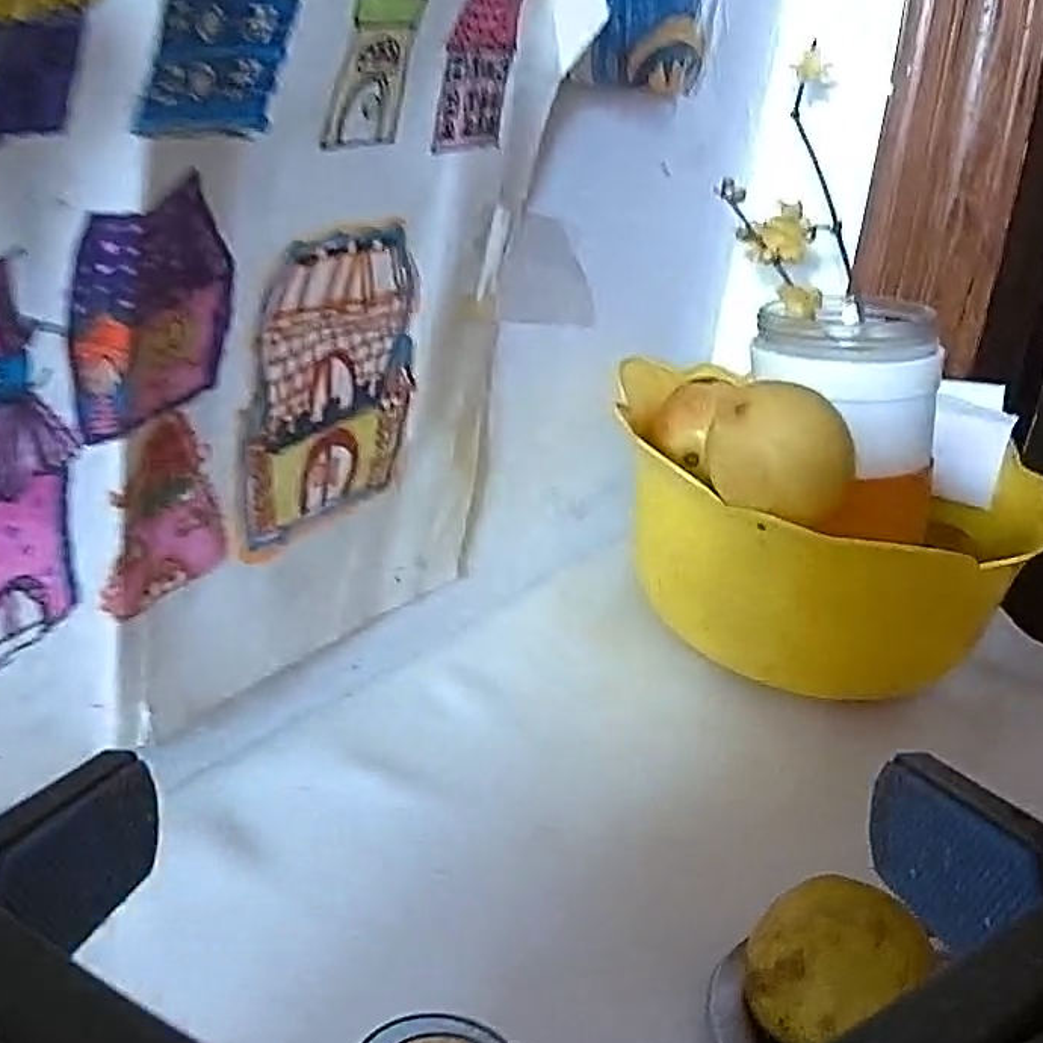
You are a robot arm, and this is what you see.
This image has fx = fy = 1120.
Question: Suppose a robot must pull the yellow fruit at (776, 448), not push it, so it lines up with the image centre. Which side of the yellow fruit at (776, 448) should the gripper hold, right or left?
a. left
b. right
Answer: a

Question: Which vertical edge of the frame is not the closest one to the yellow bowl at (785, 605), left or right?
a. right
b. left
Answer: b

